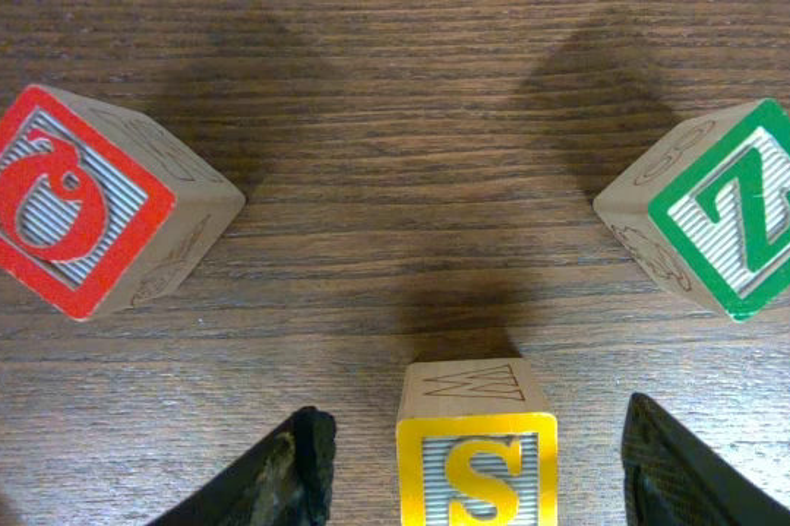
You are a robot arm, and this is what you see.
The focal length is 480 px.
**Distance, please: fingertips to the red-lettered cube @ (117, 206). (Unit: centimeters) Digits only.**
7.5

